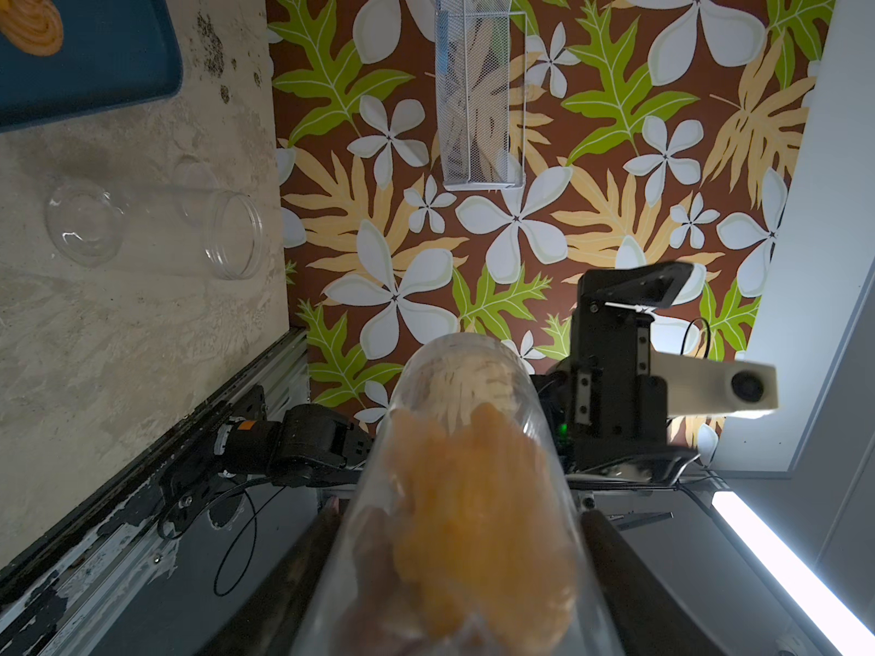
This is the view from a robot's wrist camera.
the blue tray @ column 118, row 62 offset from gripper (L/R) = Left: 27.7 centimeters
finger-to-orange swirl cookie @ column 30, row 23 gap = 36.9 centimeters
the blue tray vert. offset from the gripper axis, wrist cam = Up: 13.1 centimeters
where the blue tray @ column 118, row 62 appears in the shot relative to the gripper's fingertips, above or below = Above
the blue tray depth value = 29.7 centimeters
